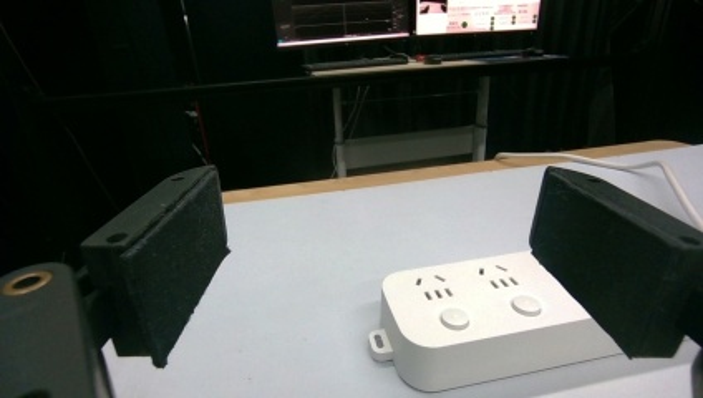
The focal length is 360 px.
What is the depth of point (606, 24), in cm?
217.2
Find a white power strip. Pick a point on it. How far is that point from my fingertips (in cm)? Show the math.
Where the fingertips would meet: at (383, 205), depth ≈ 11.2 cm
White power strip: at (484, 322), depth ≈ 18.8 cm
Forward = object depth − fingertip depth = 18.8 − 11.2 = 7.6 cm
Right of the fingertips ≈ 6.0 cm
Down from the fingertips ≈ 6.3 cm
Distance = √(forward² + right² + down²) = √(7.6² + 6.0² + 6.3²) = 11.6 cm
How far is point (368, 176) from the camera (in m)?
0.57
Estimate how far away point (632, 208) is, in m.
0.08
